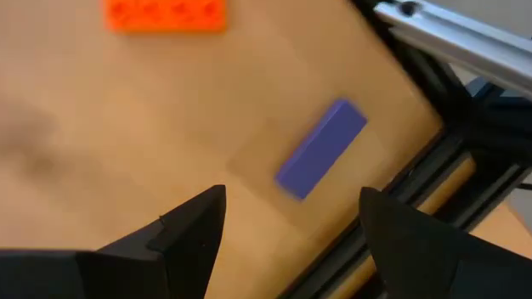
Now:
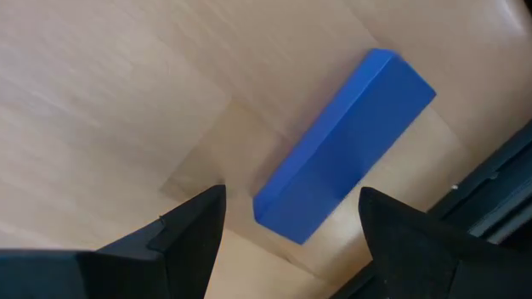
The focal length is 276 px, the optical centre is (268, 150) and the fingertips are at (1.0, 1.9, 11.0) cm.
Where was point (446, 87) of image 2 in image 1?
[376, 118]
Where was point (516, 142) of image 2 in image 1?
[421, 155]
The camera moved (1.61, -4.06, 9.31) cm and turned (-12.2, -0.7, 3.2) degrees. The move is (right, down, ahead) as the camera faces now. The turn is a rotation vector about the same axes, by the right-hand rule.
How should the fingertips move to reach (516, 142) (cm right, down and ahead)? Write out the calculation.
Same point in image 1: (421, 155)
Lens distortion: small
With the camera's turn undone = (421, 155) rotated by (12.2, 0.7, -3.2) degrees = (427, 86)
Parallax in x = 427 - 516 = -89 px
Pixels from centre = 427 - 268 = 159 px
Depth = (focal length * move right - pixels from centre * move ahead) / parallax = (276 * 1.61 - 159 * 9.31) / (-89) = (444.36 - 1480.29) / (-89) = -1035.93 / (-89) = 11.6 cm
Right of the camera: about 10.6 cm
Down from the camera: about -0.4 cm
From the fingertips = (right, down, depth) - fingertips = (10.6, -0.4, 11.6) - (1.0, 1.9, 11.0) = (9.6, -2.3, 0.6) cm
Between the fingers? no
